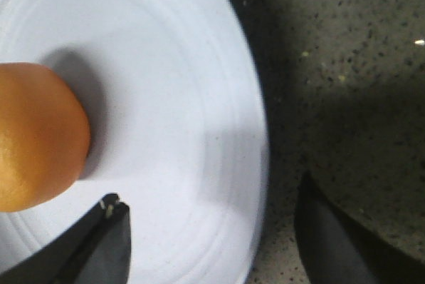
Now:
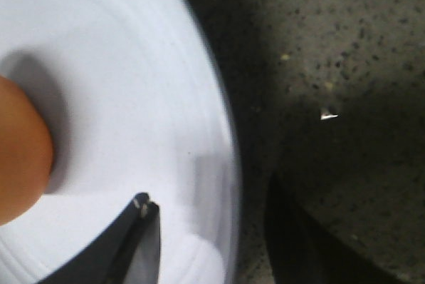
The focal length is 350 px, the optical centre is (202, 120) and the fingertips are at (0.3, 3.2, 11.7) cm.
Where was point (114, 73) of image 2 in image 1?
[152, 68]
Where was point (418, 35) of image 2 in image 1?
[416, 35]
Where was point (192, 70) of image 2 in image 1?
[224, 64]
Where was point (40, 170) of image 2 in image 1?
[77, 156]
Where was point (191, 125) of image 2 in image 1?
[220, 113]
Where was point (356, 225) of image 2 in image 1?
[362, 199]
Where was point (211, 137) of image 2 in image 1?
[238, 122]
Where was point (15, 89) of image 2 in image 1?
[58, 81]
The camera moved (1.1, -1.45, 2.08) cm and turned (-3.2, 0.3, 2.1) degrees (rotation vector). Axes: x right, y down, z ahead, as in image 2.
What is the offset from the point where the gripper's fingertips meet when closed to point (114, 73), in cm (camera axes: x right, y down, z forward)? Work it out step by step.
In image 1: (152, 68)
Lens distortion: small
Corrected for the turn = (152, 68) rotated by (3.2, -0.3, -2.1) degrees = (147, 50)
Parallax in x = 147 − 114 = 33 px
Pixels from centre = 147 − 202 = -55 px
Depth = (focal length × move right − pixels from centre × move ahead) ÷ parallax = (350 × 1.1 − (-55) × 2.08) ÷ 33 = (385 − (-114.4)) ÷ 33 = 499.4 ÷ 33 = 15.1 cm
Right of the camera = (x − centre x) × depth ÷ focal length = (114 − 202) × 15.1 ÷ 350 = -3.8 cm
Down from the camera = (y − centre y) × depth ÷ focal length = (73 − 120) × 15.1 ÷ 350 = -2.0 cm
Offset = (right, down, depth) − fingertips = (-3.8, -2.0, 15.1) − (0.3, 3.2, 11.7) = (-4.1, -5.2, 3.4) cm
Between the fingers? no
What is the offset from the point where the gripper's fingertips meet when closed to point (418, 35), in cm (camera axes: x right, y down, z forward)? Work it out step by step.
In image 1: (416, 35)
Lens distortion: small
Corrected for the turn = (416, 35) rotated by (3.2, -0.3, -2.1) degrees = (413, 6)
Parallax in y = 6 − 35 = -29 px
Pixels from centre = 6 − 120 = -114 px
Depth = (focal length × move down − pixels from centre × move ahead) ÷ parallax = (350 × (-1.45) − (-114) × 2.08) ÷ (-29) = (-507.5 − (-237.12)) ÷ (-29) = -270.38 ÷ (-29) = 9.3 cm
Right of the camera = (x − centre x) × depth ÷ focal length = (418 − 202) × 9.3 ÷ 350 = 5.7 cm
Down from the camera = (y − centre y) × depth ÷ focal length = (35 − 120) × 9.3 ÷ 350 = -2.3 cm
Offset = (right, down, depth) − fingertips = (5.7, -2.3, 9.3) − (0.3, 3.2, 11.7) = (5.4, -5.5, -2.4) cm
Between the fingers? no
